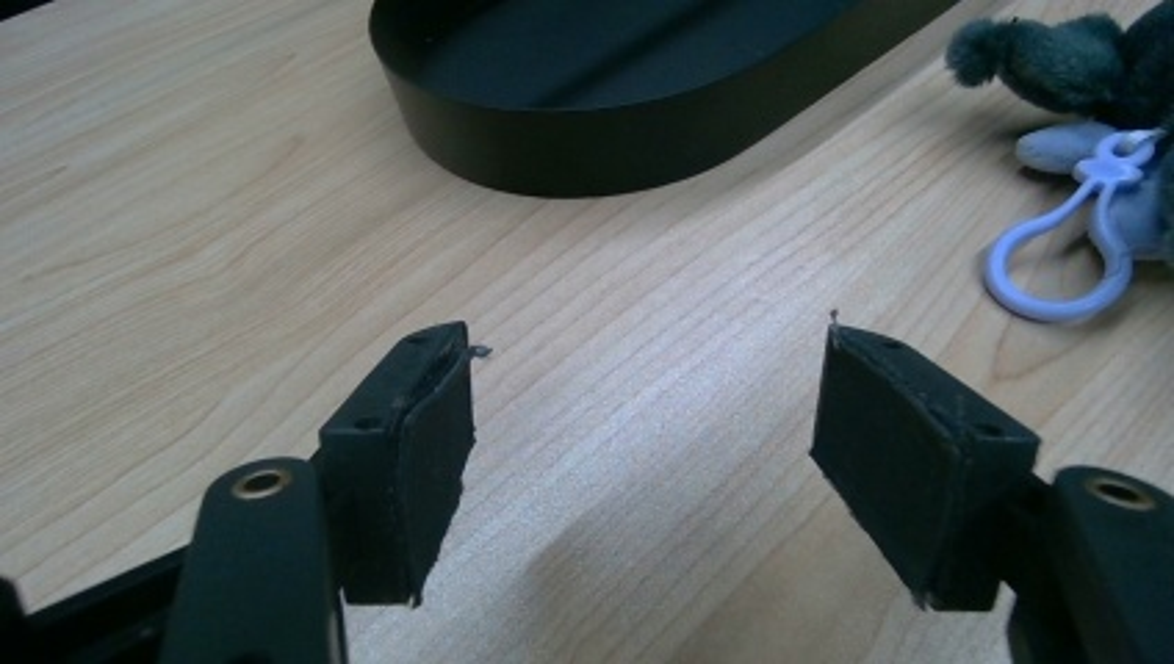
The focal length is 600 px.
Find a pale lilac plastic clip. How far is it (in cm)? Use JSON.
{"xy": [1106, 172], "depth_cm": 14.3}
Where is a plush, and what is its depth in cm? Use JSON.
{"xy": [1086, 67], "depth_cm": 15.1}
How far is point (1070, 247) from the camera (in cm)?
15.3
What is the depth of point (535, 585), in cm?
12.0
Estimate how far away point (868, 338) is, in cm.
9.2
